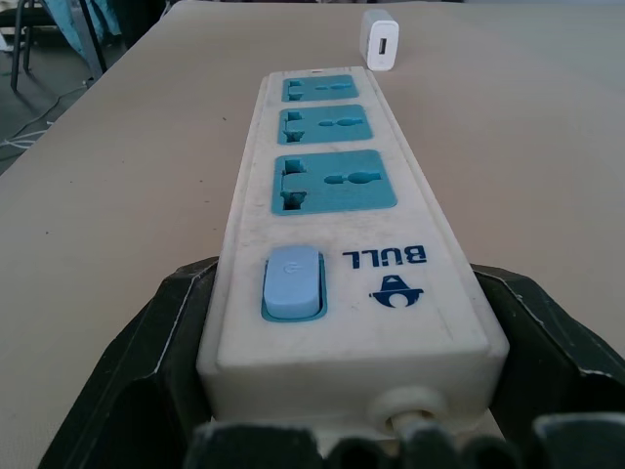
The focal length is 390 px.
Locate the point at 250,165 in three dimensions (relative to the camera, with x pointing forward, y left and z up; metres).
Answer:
(0.121, 0.018, 0.021)

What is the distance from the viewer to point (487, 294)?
0.077 metres

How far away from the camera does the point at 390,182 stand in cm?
10.7

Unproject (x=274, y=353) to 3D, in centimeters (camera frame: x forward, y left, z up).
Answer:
(6.6, 0.5, -2.0)

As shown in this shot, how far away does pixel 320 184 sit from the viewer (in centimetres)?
10.8

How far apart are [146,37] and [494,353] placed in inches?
17.46

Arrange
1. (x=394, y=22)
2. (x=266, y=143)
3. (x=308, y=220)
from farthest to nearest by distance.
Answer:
1. (x=394, y=22)
2. (x=266, y=143)
3. (x=308, y=220)

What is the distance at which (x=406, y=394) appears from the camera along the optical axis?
68 millimetres

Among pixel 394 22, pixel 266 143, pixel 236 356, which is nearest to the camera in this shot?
pixel 236 356

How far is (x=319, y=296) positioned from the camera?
2.87 inches

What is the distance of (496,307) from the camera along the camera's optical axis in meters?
0.073

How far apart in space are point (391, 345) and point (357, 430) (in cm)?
2.2

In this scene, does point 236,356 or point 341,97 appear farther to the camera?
point 341,97

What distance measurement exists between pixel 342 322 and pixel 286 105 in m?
0.111

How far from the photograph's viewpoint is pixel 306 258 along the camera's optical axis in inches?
3.04

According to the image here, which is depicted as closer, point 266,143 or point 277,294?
point 277,294

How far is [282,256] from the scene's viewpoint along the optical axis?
3.06 inches

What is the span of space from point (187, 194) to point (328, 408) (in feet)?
0.445

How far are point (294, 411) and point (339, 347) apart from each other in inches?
0.63

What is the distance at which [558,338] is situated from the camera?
0.061 metres

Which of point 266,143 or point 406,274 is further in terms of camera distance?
point 266,143

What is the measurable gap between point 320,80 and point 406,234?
0.380 ft

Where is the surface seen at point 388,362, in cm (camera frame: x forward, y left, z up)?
(6.5, -1.4, -2.2)
